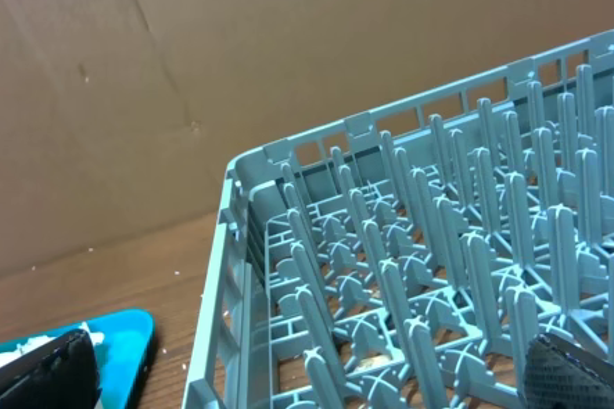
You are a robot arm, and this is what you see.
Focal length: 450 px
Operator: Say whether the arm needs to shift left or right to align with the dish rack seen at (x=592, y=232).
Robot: Right.
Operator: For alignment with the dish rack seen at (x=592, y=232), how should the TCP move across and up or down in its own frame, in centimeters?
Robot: Right 21.0 centimetres, down 9.5 centimetres.
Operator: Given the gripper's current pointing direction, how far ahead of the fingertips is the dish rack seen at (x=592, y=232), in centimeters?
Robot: Approx. 22.0 centimetres.
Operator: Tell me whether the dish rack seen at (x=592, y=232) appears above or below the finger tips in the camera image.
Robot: Above.
